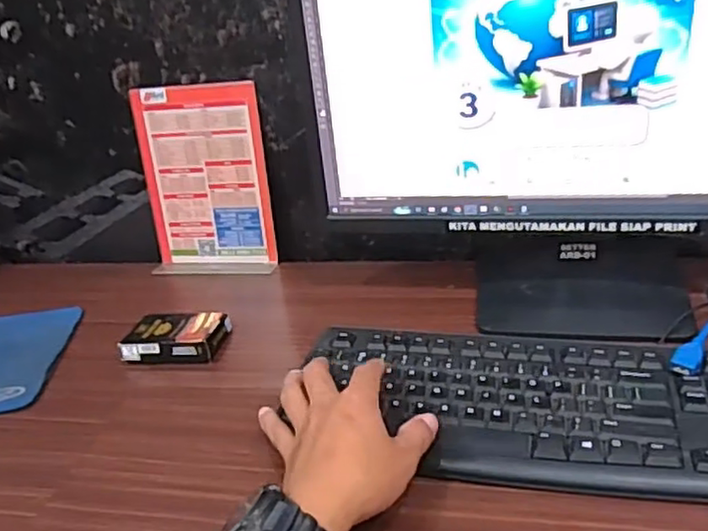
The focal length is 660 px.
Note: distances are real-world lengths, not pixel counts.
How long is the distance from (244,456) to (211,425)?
0.05m

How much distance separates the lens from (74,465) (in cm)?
51.4

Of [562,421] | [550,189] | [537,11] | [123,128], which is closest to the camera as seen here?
[562,421]

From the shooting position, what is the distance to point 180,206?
79.8cm

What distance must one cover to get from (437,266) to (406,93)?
0.22 metres

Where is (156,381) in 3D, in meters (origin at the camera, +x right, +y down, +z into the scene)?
(-0.183, 0.107, 0.613)

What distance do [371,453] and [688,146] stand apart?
373 mm

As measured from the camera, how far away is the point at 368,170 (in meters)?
0.64

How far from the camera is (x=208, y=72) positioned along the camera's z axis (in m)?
0.73

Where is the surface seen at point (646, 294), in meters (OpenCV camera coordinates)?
(0.275, 0.027, 0.624)

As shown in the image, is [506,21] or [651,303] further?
[651,303]

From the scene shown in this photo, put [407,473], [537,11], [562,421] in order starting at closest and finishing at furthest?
1. [407,473]
2. [562,421]
3. [537,11]

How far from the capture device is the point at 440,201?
2.062ft

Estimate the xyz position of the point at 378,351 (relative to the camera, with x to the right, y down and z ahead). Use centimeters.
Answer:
(2.1, 7.4, 57.5)

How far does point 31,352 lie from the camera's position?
65.8 centimetres

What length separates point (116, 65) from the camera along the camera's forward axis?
0.75 m

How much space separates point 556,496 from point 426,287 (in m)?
0.31

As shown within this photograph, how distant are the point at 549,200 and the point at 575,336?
125mm

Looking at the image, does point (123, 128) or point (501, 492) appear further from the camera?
point (123, 128)

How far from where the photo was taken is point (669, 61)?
527 millimetres

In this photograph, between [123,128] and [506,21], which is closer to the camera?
[506,21]

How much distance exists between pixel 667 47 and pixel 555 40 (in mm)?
86

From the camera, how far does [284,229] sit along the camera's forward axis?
79.4cm
